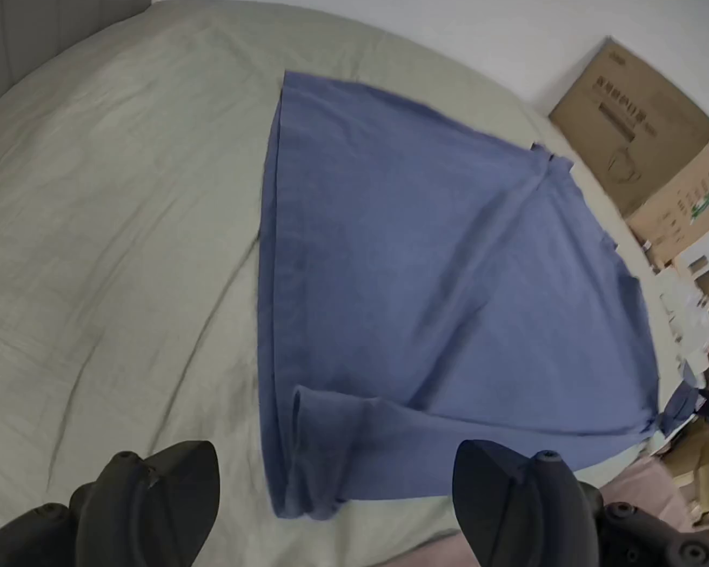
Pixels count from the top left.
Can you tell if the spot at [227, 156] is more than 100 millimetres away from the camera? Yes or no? yes
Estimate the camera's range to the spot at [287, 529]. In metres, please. 0.118 metres
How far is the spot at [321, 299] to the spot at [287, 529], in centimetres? 13.4 centimetres
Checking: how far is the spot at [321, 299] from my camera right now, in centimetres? 19.0 centimetres
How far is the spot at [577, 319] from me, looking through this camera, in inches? 11.6 inches
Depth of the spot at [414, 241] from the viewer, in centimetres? 24.6 centimetres
